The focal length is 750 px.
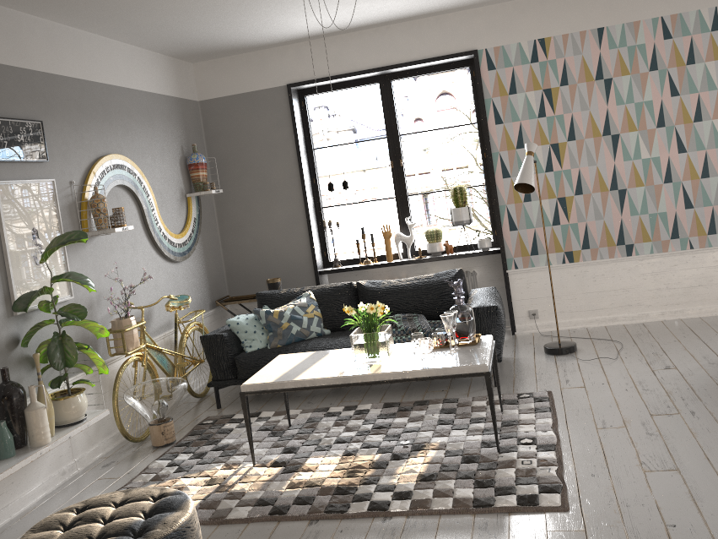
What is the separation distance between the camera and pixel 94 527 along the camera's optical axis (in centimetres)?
308

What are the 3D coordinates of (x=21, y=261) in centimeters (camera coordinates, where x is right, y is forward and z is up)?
(-205, 451, 5)

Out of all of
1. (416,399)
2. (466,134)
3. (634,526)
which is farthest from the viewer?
(466,134)

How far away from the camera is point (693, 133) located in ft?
21.0

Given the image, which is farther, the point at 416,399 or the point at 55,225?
the point at 416,399

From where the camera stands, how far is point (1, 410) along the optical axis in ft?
13.5

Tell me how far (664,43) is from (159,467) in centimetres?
527

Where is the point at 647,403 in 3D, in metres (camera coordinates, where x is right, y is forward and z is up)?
(1.75, 4.63, -0.81)

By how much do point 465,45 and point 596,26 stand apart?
45.0 inches

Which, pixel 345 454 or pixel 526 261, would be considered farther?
pixel 526 261

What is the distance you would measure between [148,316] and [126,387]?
0.65 meters

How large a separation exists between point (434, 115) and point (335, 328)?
106 feet

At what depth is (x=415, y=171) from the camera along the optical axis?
3785cm

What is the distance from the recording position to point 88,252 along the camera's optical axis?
5236 mm

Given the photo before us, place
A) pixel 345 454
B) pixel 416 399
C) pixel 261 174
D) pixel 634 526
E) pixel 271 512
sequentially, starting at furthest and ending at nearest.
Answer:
pixel 261 174 → pixel 416 399 → pixel 345 454 → pixel 271 512 → pixel 634 526

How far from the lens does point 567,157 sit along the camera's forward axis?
21.8ft

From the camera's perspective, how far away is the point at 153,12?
205 inches

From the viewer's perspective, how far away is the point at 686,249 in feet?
21.5

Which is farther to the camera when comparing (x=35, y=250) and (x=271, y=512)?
(x=35, y=250)

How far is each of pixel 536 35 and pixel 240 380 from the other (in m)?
3.93

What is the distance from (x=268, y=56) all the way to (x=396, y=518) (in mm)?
4891

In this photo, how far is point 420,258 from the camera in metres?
7.09

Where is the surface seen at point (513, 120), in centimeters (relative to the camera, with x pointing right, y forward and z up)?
(140, 671, 135)
